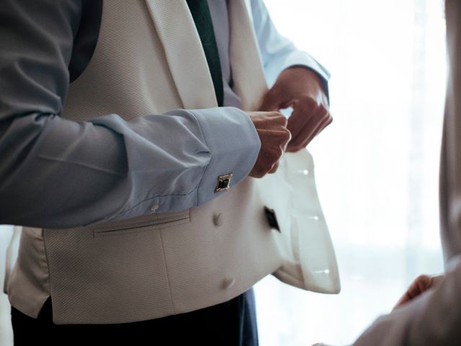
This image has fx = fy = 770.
What's the real length of the waistcoat pocket, longest dimension?
[a] 2.3 inches
[b] 4.7 inches
b
Is the breadth of the shirt cuff at (226, 149) smaller than 1 inch?
[a] Yes
[b] No
b
If I'm looking through this camera, how far away is the dark trousers?
[a] 59.5 inches
[b] 25.3 inches
[c] 38.8 inches
[d] 16.5 inches
c
